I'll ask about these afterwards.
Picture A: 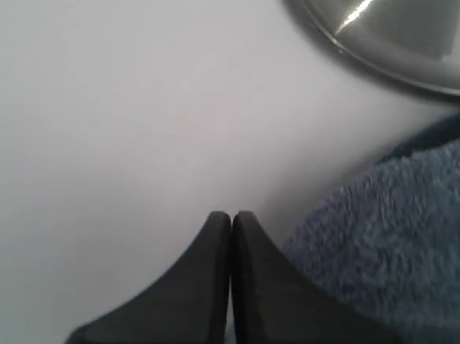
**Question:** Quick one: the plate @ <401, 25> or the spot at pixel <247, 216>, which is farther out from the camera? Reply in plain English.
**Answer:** That would be the plate @ <401, 25>.

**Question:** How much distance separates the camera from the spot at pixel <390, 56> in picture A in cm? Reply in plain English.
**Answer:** That's 24.4 centimeters.

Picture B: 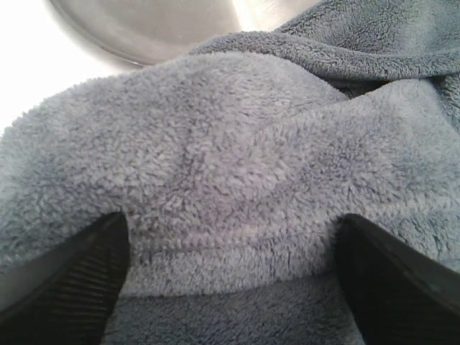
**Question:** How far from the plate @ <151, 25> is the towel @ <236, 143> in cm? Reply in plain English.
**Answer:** Roughly 18.6 centimeters in a straight line.

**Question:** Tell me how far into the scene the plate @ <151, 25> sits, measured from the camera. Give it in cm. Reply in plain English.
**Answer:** The depth is 26.1 centimeters.

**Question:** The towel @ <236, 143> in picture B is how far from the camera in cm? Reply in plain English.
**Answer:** 11.1 centimeters, roughly.

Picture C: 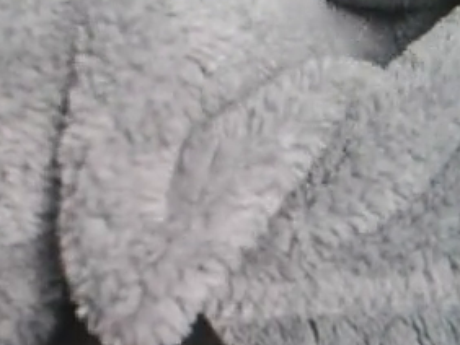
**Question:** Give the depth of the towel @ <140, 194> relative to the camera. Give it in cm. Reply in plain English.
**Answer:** 11.3 centimeters, roughly.

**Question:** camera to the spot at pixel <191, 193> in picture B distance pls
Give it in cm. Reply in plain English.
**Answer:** 10.4 centimeters, roughly.

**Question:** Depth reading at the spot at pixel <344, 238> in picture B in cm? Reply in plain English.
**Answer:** Depth: 10.9 centimeters.

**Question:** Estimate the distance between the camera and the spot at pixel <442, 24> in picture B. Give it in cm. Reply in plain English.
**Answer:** The camera is 22.4 centimeters from the spot at pixel <442, 24> in picture B.

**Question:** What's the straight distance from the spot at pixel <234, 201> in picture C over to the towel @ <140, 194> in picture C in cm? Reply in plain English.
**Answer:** 1.4 centimeters

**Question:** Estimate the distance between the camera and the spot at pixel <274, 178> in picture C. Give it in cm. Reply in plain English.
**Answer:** It's about 12.2 centimeters away.

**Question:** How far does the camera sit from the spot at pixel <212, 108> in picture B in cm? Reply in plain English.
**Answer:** Around 11.5 centimeters.

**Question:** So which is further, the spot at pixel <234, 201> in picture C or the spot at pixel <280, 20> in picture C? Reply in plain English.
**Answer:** The spot at pixel <280, 20> in picture C is the farther one.

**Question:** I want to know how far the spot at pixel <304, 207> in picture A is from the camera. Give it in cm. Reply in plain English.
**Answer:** That's 24.9 centimeters.

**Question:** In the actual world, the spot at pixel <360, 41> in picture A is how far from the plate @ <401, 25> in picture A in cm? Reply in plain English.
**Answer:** It comes to 2.7 centimeters.

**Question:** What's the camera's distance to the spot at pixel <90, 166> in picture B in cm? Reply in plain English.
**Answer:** Roughly 10.5 centimeters from the viewpoint.

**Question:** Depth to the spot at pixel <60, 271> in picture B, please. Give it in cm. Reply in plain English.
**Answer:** Approximately 7.7 centimeters.

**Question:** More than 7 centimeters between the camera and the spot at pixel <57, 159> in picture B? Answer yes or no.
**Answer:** Yes.

